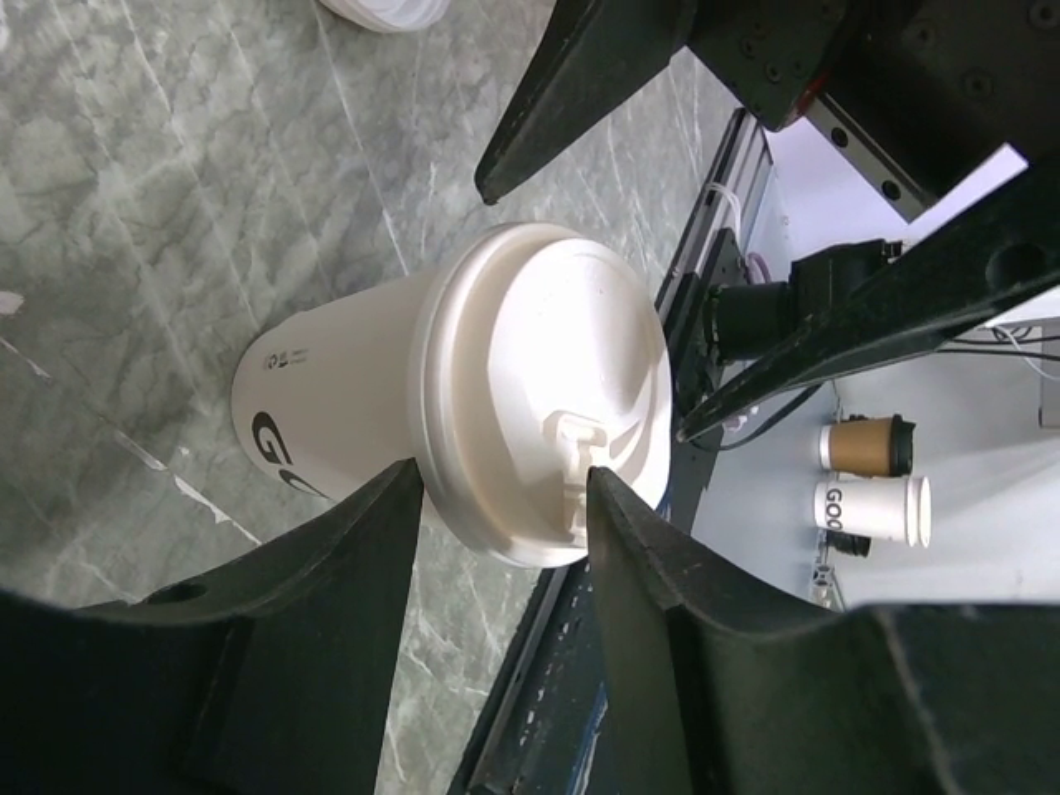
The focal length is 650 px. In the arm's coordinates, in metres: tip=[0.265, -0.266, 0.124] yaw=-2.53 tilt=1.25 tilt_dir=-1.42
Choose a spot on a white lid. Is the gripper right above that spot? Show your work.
White lid: at (539, 385)
Where the gripper would land: (502, 478)
Error right in the picture ≈ 0.003 m
Error up in the picture ≈ 0.021 m
Picture right, in the arm's axes = (cos(yaw), sin(yaw)) = (cos(-2.53), sin(-2.53)) = (-0.819, -0.574)
Picture up, in the arm's axes = (-sin(yaw), cos(yaw)) = (0.574, -0.819)
Move = error right × picture right + error up × picture up = 0.003 × (-0.819, -0.574) + 0.021 × (0.574, -0.819) = (0.010, -0.019) m
Target = tip + move = (0.265, -0.266) + (0.010, -0.019) = (0.275, -0.285) m
Length of the move = √(0.010² + (-0.019)²) = 0.021 m
Lined up (within 0.02 m)? 0.021 ≥ 0.02, so no
